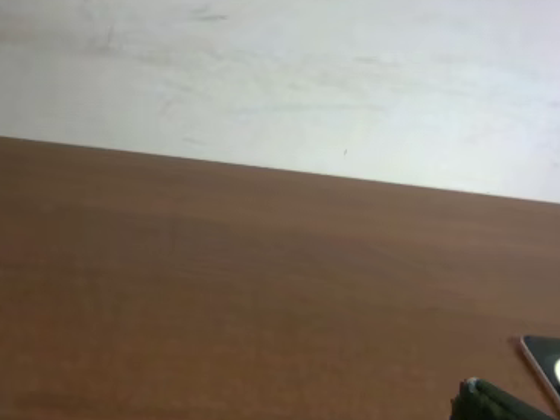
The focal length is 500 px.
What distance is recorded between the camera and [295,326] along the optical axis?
377 mm

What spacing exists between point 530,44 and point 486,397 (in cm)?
58.3

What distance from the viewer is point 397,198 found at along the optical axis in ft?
2.007

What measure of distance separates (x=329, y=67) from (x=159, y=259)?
11.92 inches

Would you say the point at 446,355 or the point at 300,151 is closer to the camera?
the point at 446,355

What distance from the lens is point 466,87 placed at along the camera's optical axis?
0.596m

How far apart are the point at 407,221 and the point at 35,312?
15.40 inches

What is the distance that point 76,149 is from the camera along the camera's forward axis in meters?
0.591

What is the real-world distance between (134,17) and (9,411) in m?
0.426

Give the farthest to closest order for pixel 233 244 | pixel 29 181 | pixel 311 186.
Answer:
pixel 311 186
pixel 29 181
pixel 233 244

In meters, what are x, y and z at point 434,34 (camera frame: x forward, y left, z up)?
(0.566, -0.167, 0.192)

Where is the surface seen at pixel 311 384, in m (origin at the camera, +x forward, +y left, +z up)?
(0.328, -0.020, -0.116)

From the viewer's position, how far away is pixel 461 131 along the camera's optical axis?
0.622m

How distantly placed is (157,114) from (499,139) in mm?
416

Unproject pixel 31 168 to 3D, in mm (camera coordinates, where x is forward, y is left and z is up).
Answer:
(528, 278, 47)

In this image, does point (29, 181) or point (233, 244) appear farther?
point (29, 181)

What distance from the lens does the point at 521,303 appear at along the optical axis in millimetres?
455

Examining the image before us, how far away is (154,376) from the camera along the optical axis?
30.8cm

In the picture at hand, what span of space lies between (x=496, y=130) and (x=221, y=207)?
350 millimetres

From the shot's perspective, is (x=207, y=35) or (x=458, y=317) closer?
(x=458, y=317)

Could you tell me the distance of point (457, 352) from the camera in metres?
0.383

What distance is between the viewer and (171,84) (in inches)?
22.58

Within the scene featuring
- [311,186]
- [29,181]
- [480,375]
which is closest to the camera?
[480,375]
